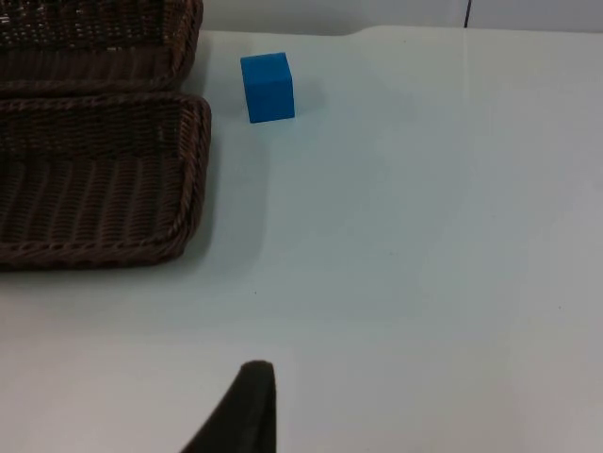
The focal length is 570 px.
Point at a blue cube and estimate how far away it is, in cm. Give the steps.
Position in the image: (267, 75)
Edge pixels: (264, 55), (273, 120)
Apparent size = sqrt((273 - 264)^2 + (120 - 55)^2) = 66 px
Actual size: about 6.6 cm
Depth = focal length * actual size / apparent size = 570 * 6.6 / 66 = 57.0 cm
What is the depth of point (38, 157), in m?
0.572
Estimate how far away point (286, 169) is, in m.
0.568
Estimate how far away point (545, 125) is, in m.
0.594
